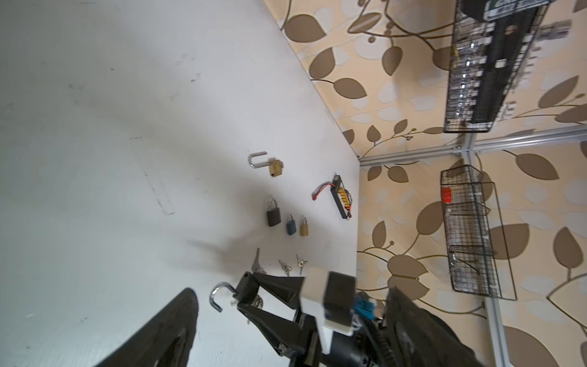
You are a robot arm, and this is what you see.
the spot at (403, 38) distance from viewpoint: 50.0 centimeters
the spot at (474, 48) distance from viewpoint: 34.8 centimeters
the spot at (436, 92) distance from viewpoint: 62.1 centimeters
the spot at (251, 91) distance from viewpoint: 38.6 centimeters
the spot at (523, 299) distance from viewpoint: 60.5 centimeters
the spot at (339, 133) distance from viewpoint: 77.8 centimeters
